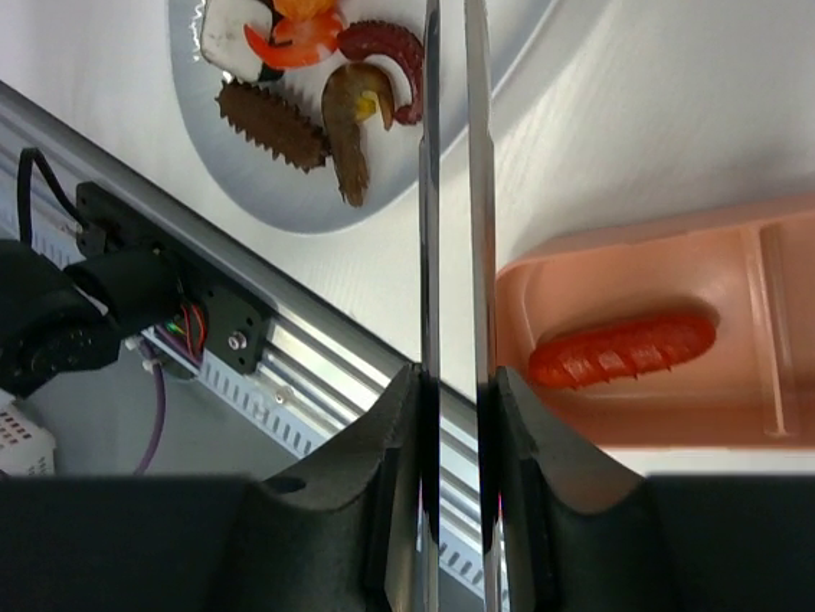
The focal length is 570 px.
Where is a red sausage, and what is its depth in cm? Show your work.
Pixel: (651, 343)
Edge pixels: (529, 372), (714, 329)
Apparent size = √((714 − 529)² + (372 − 329)²) = 190 px
Actual size ≈ 9.3 cm
Distance from the camera = focal length × actual size ÷ apparent size = 570 × 9.3 ÷ 190 = 27.9 cm
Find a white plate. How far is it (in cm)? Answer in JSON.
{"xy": [295, 202], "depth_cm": 32.6}
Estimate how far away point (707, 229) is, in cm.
22.0
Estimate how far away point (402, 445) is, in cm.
9.2
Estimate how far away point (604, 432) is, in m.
0.285
